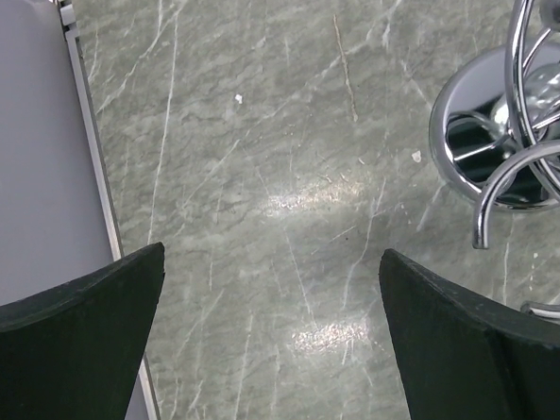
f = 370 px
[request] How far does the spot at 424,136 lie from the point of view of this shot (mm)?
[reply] 340mm.
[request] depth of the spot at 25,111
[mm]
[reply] 385mm.
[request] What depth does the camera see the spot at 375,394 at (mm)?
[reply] 356mm.
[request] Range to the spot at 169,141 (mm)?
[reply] 398mm.
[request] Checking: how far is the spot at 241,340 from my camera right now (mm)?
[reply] 385mm.
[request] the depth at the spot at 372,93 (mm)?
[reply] 350mm.
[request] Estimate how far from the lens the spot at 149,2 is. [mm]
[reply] 399mm.
